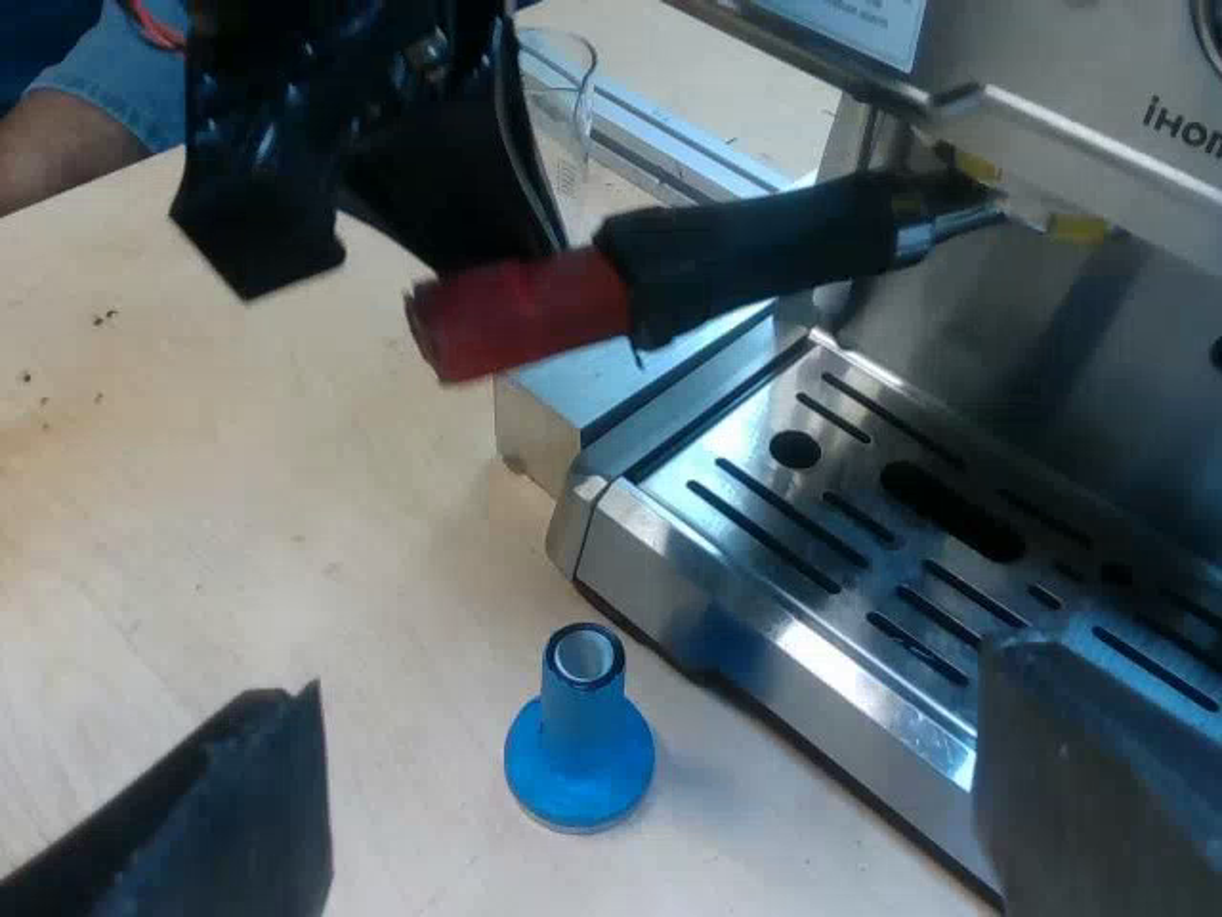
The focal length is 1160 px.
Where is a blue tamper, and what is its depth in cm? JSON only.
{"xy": [577, 738], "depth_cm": 36.1}
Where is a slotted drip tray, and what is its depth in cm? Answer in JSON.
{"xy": [898, 516], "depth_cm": 41.0}
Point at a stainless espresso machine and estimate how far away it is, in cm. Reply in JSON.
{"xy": [1127, 77], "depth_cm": 22.5}
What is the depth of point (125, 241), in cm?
58.2
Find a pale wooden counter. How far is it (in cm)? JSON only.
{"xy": [230, 478], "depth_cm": 48.1}
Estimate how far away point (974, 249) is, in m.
0.40
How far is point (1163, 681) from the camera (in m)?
0.37
